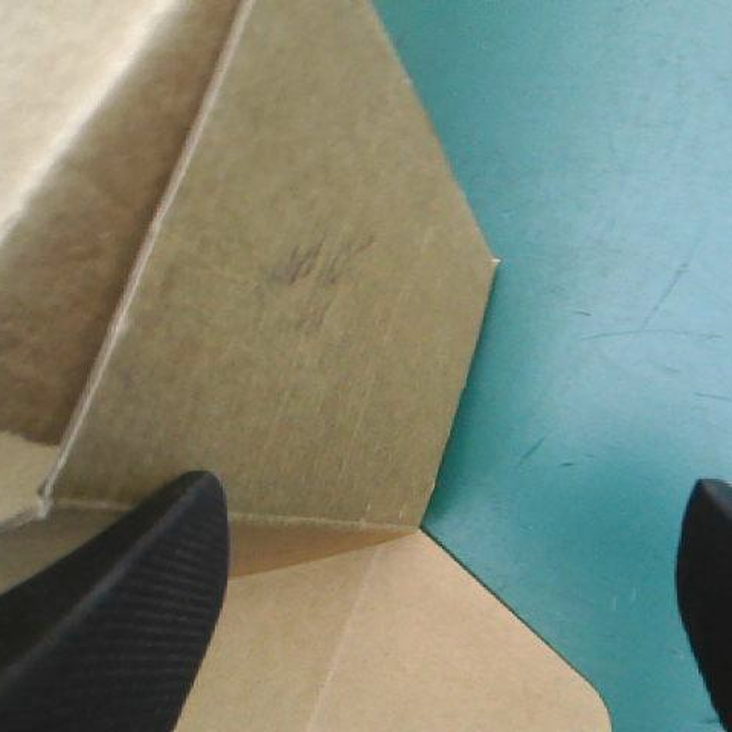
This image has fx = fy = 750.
Operator: the move, not forward, that aims the claw at the brown cardboard box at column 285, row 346?
A: right: 3.2 centimetres; up: 1.9 centimetres
B: left: 3.2 centimetres; up: 1.9 centimetres
Robot: B
Operator: How much does the wrist need to advance for the fingertips to be even with the brown cardboard box?
A: 3.2 centimetres
B: 6.1 centimetres
Robot: A
